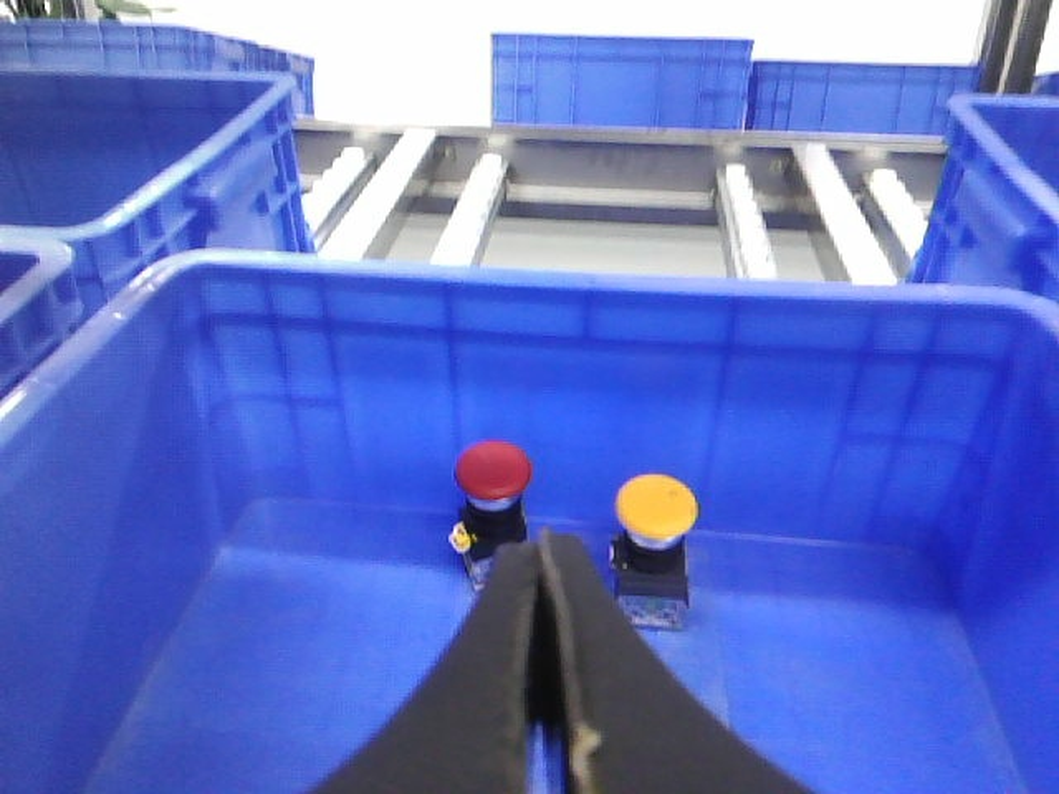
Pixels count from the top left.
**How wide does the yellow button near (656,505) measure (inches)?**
1.5 in

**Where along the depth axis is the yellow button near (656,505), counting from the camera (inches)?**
14.9 in

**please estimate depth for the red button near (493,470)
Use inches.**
15.7 in

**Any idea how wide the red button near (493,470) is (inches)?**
1.5 in

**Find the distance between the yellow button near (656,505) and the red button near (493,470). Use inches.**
3.2 in

